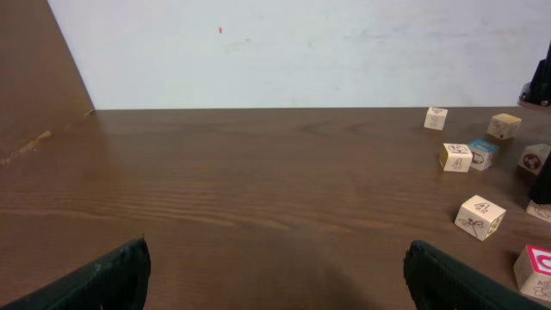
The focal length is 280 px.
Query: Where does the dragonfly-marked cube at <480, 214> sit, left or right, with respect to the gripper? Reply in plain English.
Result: From what I can see, right.
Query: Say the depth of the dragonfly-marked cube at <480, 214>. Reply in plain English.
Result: Roughly 28.1 cm from the viewpoint.
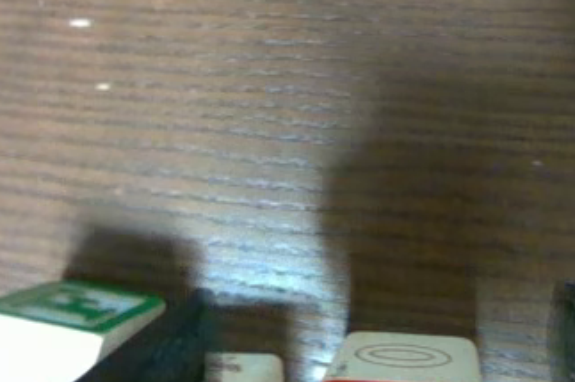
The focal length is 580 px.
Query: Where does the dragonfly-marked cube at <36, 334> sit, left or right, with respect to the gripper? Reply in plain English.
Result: From what I can see, left.
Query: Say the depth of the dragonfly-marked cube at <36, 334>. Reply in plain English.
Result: Roughly 11.0 cm from the viewpoint.
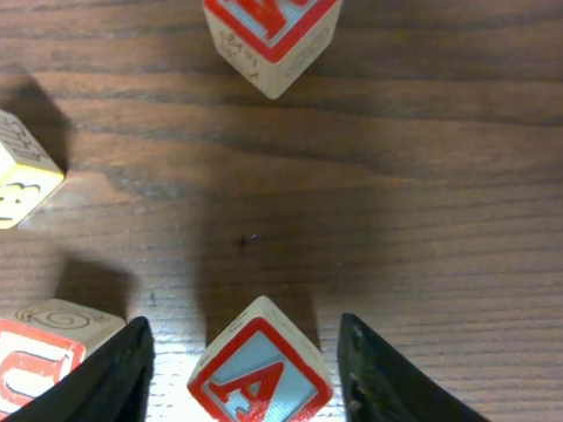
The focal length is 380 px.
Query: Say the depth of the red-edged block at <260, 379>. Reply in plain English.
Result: Roughly 10.0 cm from the viewpoint.
